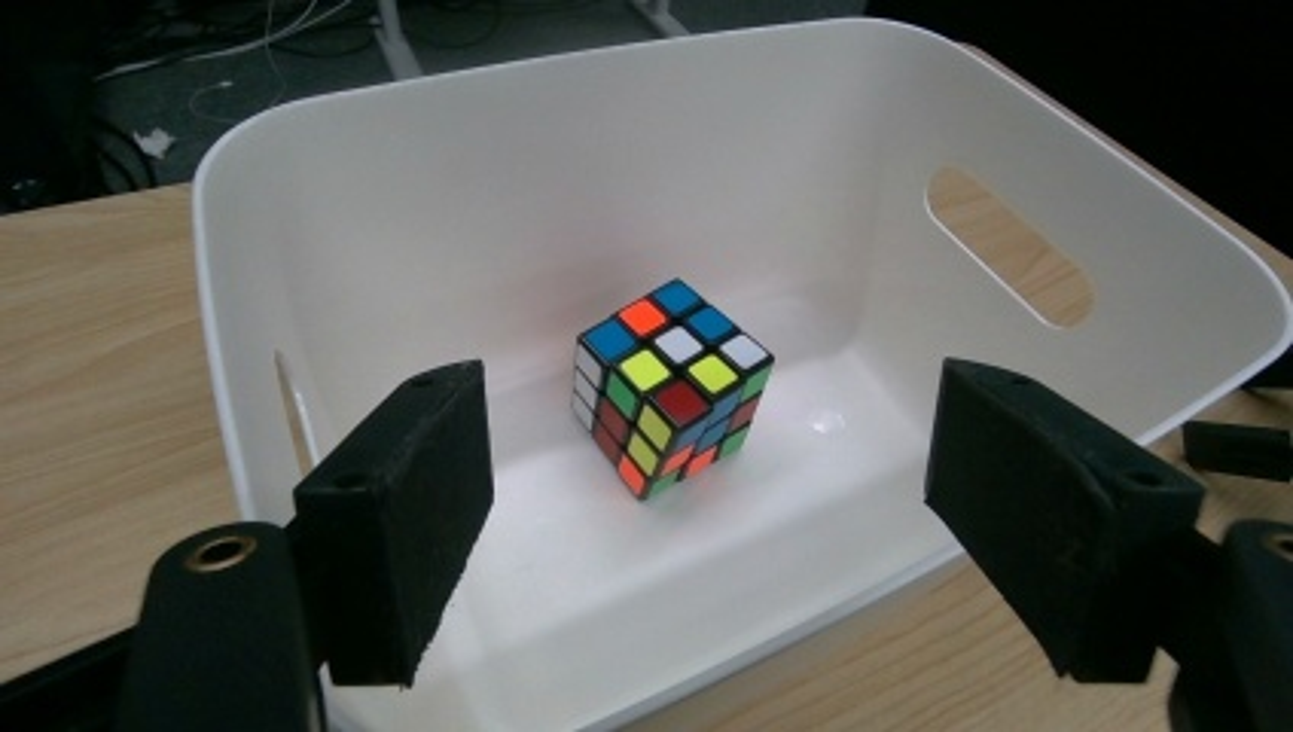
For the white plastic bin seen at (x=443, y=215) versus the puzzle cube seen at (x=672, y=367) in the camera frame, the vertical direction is up.
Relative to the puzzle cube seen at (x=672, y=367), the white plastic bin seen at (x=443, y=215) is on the left in the image.
